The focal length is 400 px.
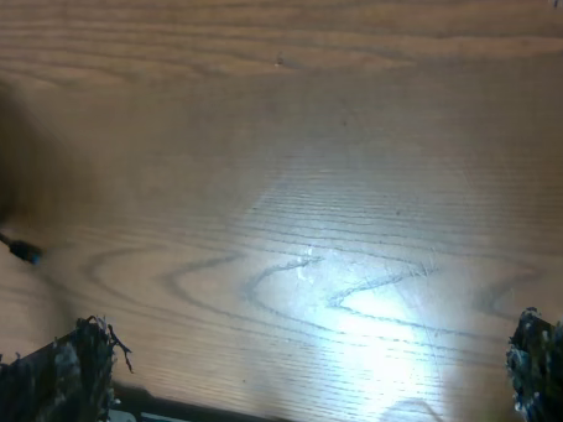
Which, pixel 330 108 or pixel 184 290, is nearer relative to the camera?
pixel 330 108

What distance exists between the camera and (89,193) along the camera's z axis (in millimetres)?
468

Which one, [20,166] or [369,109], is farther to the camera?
[20,166]

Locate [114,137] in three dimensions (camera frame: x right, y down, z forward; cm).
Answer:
(-17.9, -7.9, 44.1)

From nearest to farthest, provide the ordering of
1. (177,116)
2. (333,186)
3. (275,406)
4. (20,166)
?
(333,186) < (177,116) < (275,406) < (20,166)

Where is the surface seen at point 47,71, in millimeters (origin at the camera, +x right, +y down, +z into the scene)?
(-254, -153, 447)

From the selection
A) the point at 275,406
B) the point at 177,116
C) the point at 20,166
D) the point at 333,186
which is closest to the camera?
the point at 333,186

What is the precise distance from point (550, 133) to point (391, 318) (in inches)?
8.51

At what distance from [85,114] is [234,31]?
0.193 meters

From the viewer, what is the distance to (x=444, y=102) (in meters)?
0.333

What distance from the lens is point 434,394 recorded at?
0.396 metres

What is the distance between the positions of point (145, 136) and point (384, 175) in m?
0.250

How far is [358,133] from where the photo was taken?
0.361 metres

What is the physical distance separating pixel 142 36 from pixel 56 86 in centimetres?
12.3

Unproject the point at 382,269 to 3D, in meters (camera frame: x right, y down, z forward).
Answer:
(0.098, 0.056, 0.383)

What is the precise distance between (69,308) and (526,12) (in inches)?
22.80

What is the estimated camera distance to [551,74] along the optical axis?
304mm

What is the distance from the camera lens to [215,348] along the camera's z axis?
465 millimetres

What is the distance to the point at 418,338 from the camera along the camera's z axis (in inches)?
15.24

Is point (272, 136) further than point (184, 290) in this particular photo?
No

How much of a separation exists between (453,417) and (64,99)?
20.86 inches

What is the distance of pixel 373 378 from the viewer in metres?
0.412

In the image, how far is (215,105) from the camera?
0.397 m
